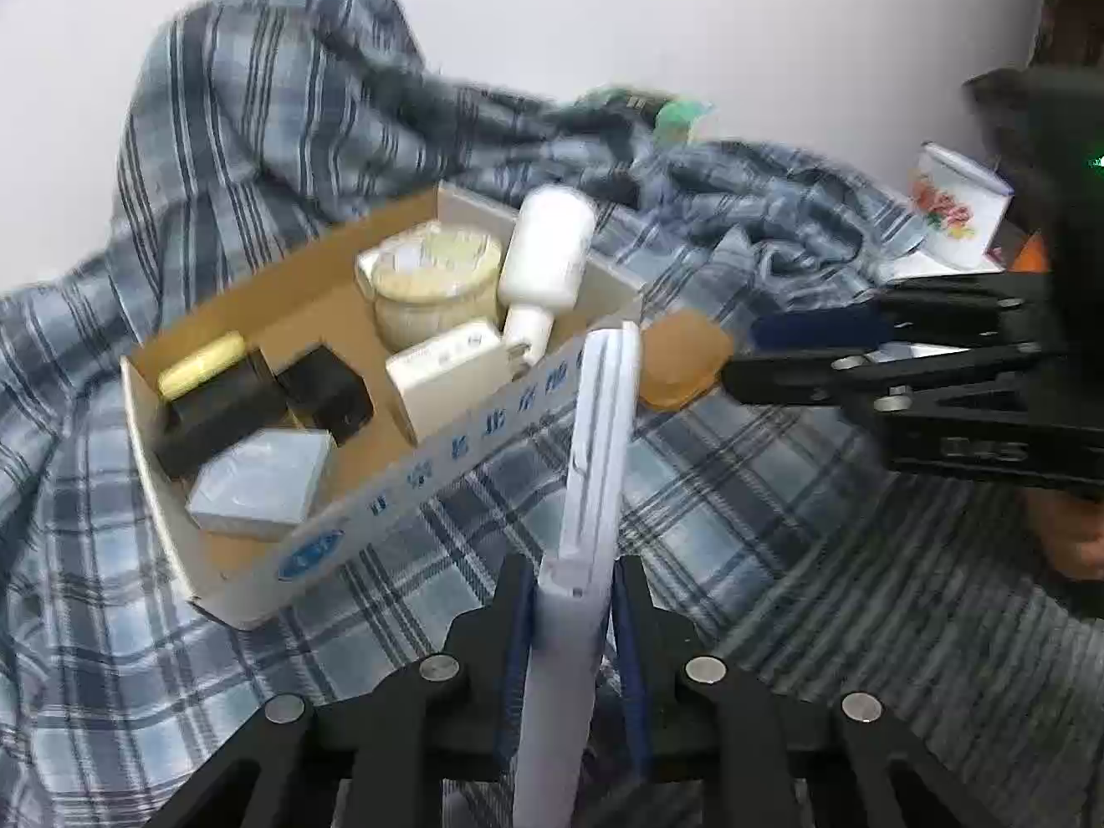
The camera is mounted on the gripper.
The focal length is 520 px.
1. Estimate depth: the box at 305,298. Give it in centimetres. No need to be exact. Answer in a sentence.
Relative to the camera, the box at 305,298 sits at a depth of 29 cm.
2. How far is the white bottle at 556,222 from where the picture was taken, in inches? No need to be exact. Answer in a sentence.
The white bottle at 556,222 appears at a camera distance of 9 in.
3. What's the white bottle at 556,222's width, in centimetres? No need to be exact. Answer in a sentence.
The physical width of the white bottle at 556,222 comes out to 4 cm.
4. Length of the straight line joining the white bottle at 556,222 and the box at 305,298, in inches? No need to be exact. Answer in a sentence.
The box at 305,298 lies at a distance from the white bottle at 556,222 of about 7 in.
